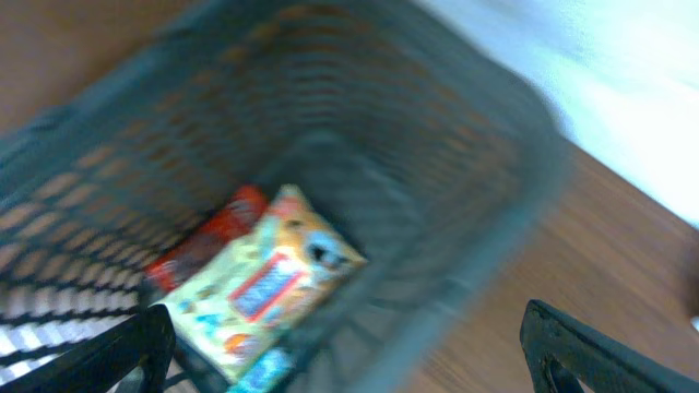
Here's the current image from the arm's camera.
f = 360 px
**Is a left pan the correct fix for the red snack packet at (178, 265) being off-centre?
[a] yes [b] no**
a

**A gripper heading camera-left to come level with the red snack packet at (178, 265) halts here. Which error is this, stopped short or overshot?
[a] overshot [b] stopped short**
b

